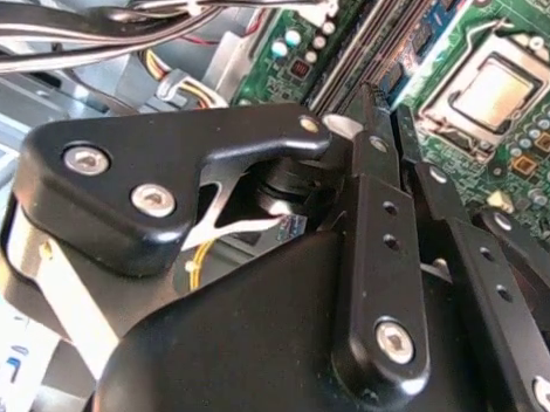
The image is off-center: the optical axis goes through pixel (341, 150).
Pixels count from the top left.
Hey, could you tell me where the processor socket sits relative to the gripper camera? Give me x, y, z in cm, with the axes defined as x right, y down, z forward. (8.3, -3.6, 24.5)
